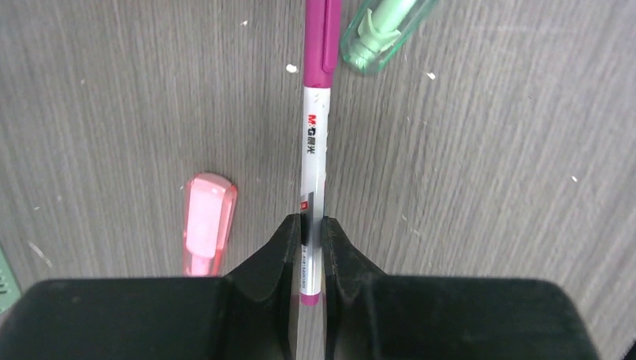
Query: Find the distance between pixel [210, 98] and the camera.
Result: Around 17.3 cm.
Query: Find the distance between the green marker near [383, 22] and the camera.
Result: Around 13.2 cm.
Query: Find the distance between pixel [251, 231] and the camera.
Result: Around 19.9 cm.
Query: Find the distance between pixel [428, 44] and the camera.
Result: Around 14.2 cm.
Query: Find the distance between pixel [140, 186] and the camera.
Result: Around 20.5 cm.
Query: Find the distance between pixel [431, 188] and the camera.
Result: Around 16.5 cm.
